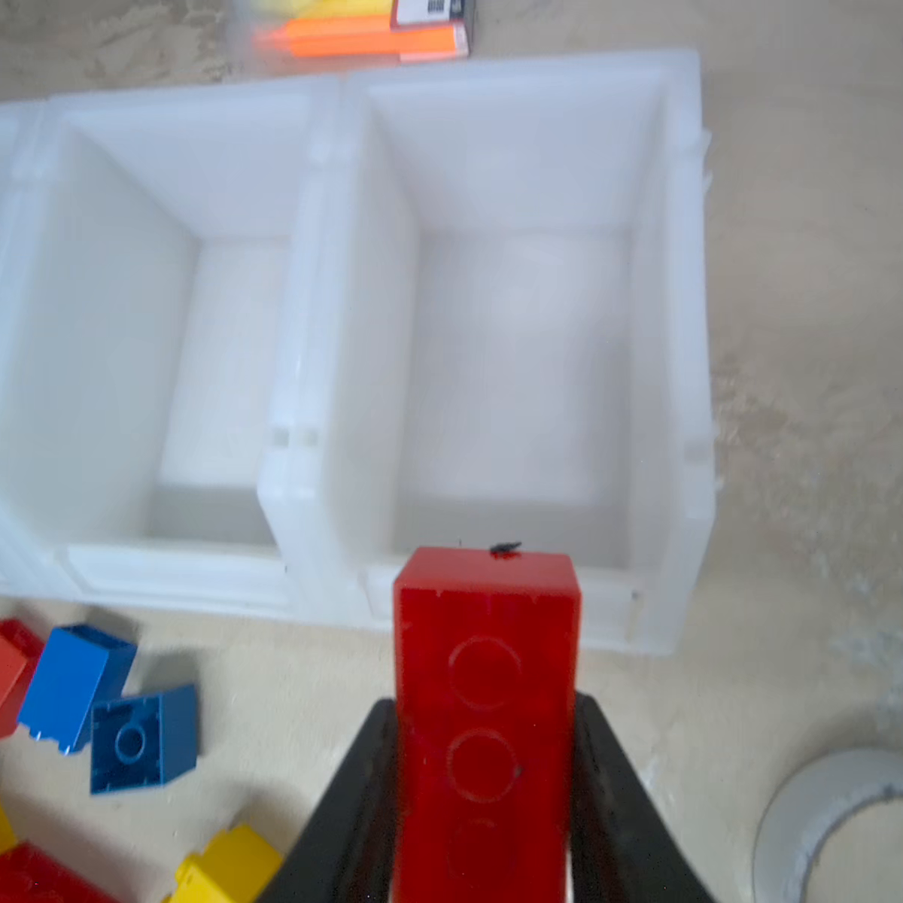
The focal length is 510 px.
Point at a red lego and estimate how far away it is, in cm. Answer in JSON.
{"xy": [488, 609], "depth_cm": 8.0}
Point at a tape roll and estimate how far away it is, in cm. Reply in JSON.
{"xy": [855, 779], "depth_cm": 16.6}
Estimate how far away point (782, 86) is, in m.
0.244
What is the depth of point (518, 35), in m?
0.272
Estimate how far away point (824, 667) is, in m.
0.193
